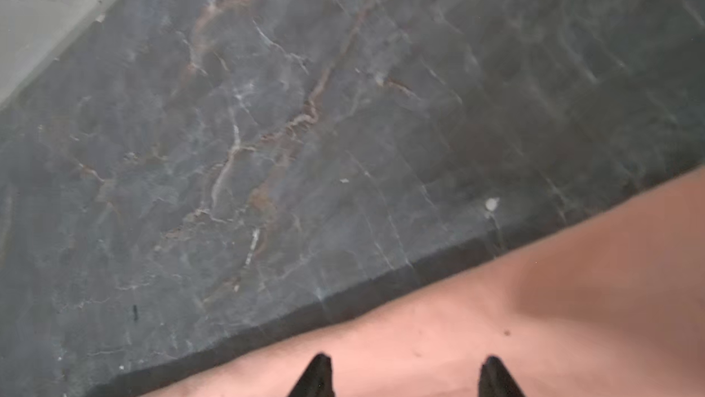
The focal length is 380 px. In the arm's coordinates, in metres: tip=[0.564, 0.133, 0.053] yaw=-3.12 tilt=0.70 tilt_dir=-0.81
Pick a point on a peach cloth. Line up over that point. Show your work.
Peach cloth: pixel (642, 323)
Spot straight below the gripper: (454, 323)
Error right in the image ≈ 0.053 m
Error up in the image ≈ 0.009 m
Image right, in the arm's axes = (cos(yaw), sin(yaw)) = (cos(-3.12), sin(-3.12)) = (-1.000, -0.022)
Image up, in the arm's axes = (-sin(yaw), cos(yaw)) = (0.022, -1.000)
Move = error right * image right + error up * image up = 0.053 * (-1.000, -0.022) + 0.009 * (0.022, -1.000) = (-0.053, -0.010) m
Target = tip + move = (0.564, 0.133) + (-0.053, -0.010) = (0.511, 0.123) m
Distance to move = sqrt((-0.053)^2 + (-0.010)^2) = 0.054 m
Lined up to begin with (within 0.02 m)? 0.054 >= 0.02, so no
